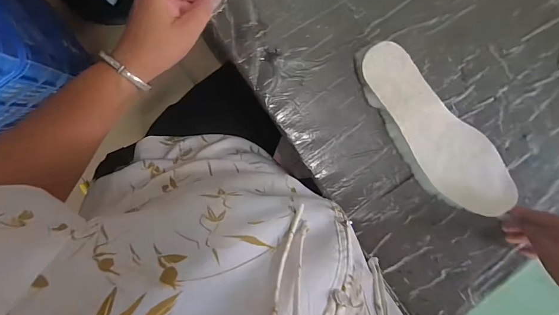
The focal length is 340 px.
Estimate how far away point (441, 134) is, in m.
0.447
